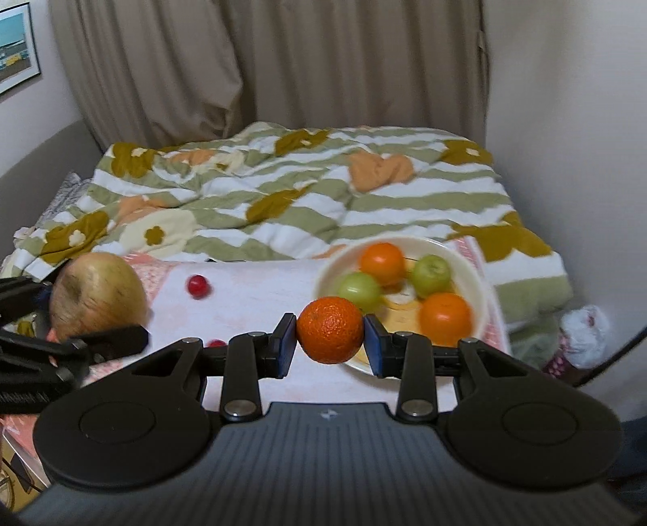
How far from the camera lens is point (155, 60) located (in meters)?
1.051

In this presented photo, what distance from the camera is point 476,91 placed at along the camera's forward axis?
1.072 m

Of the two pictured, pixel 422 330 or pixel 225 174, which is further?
pixel 225 174

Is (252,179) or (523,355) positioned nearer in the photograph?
(523,355)

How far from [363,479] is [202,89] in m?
1.477

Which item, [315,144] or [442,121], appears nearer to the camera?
[315,144]

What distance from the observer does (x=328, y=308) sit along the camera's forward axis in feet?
0.459

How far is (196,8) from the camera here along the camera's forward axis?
0.892m

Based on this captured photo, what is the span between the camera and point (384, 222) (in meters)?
0.769

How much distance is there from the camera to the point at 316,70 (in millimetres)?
1212

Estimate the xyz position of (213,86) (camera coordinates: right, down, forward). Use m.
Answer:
(-0.513, -0.729, 1.150)

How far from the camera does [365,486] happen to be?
34 mm

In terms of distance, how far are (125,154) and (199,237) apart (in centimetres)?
66.0

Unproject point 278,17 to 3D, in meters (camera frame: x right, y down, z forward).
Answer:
(-0.219, -1.020, 1.031)

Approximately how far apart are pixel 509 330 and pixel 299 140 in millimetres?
1047

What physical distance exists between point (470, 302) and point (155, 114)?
1.565m

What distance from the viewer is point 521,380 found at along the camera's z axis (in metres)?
0.058

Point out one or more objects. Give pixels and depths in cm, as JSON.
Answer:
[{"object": "white cloth", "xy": [251, 300], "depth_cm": 38.1}, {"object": "apple", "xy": [98, 297], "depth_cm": 12.5}, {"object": "mandarin", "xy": [330, 329], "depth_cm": 13.3}, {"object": "cream bowl", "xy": [480, 283], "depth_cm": 31.5}]
